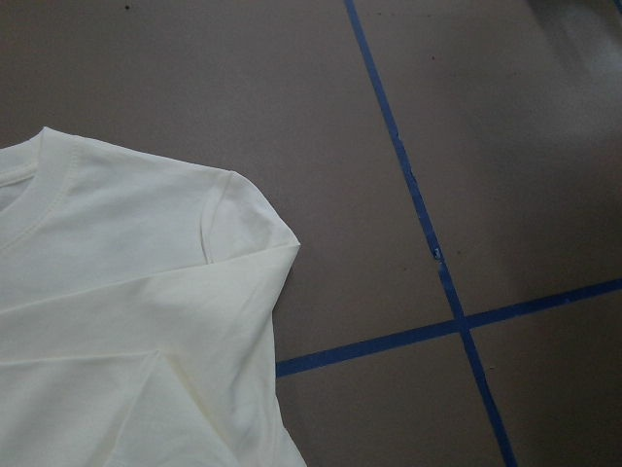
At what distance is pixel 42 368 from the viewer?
10.62 inches

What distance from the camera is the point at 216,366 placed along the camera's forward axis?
0.969 feet

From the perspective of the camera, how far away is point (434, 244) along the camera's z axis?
37.8 centimetres

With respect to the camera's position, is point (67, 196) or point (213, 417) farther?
point (67, 196)

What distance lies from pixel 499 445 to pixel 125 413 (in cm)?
25.8

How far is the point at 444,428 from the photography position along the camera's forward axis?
0.321 metres

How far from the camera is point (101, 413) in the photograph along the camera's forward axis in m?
0.269

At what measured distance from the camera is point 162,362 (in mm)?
289

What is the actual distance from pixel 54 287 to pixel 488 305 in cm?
32.0

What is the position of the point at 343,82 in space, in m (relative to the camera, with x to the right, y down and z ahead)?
(0.030, -0.143, 0.420)

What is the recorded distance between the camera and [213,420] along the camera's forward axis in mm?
284

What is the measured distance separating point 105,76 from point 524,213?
37.9cm

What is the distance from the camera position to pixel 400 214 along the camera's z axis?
381mm

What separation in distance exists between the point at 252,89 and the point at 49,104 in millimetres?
157

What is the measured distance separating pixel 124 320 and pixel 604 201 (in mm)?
450

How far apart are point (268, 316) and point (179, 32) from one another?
0.858ft

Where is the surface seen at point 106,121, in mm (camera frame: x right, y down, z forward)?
(-156, -88, 344)

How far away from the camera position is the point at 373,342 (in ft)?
1.088

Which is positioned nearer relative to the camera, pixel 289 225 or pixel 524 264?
pixel 289 225

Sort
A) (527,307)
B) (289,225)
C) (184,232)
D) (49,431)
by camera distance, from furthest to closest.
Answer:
(527,307) → (289,225) → (184,232) → (49,431)

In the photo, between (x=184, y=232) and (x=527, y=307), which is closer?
(x=184, y=232)

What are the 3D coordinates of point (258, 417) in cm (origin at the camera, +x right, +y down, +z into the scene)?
(-3.4, 11.7, 29.1)

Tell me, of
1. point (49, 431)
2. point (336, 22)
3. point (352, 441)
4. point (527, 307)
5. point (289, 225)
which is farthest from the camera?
point (336, 22)
